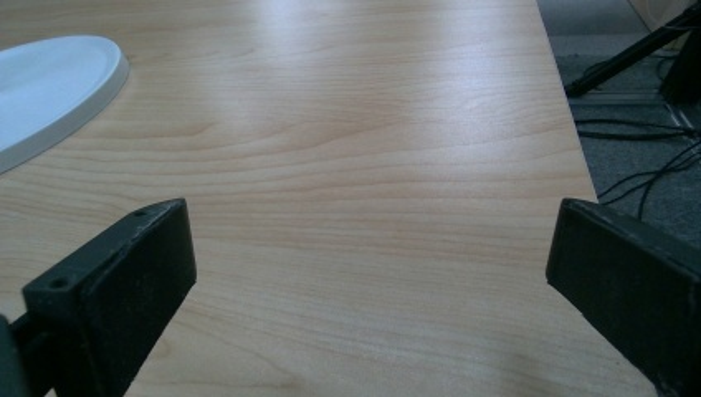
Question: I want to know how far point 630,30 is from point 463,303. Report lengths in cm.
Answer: From point 630,30 to point 463,303 it is 190.9 cm.

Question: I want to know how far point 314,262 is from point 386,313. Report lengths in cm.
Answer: From point 314,262 to point 386,313 it is 3.6 cm.

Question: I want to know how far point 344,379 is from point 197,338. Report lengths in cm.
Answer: From point 344,379 to point 197,338 it is 5.7 cm.

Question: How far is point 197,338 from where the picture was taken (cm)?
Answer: Point 197,338 lies at roughly 13.0 cm from the camera.

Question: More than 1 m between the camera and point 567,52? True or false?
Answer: true

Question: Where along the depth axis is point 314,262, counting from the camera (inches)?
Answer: Point 314,262 has a depth from the camera of 5.7 in.

